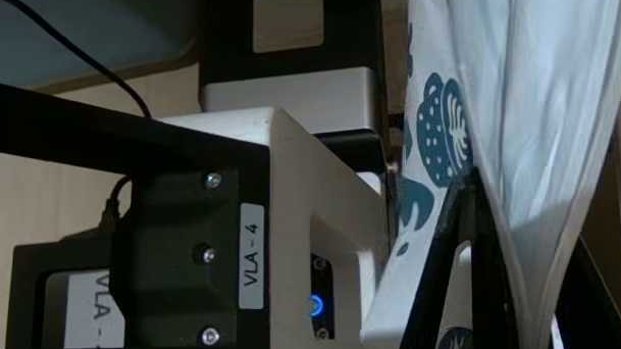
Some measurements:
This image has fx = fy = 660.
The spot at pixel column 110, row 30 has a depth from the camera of 119.1 centimeters.
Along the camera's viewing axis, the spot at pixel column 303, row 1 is 55.3 centimeters out.
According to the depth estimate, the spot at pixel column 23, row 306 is 51.7 centimeters from the camera.
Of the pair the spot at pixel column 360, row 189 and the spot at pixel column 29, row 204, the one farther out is the spot at pixel column 29, row 204.
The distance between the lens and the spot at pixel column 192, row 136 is 25.6 centimeters.
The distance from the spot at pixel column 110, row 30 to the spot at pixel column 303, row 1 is 72.0 centimeters.
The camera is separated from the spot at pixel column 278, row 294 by 26.6 centimeters.
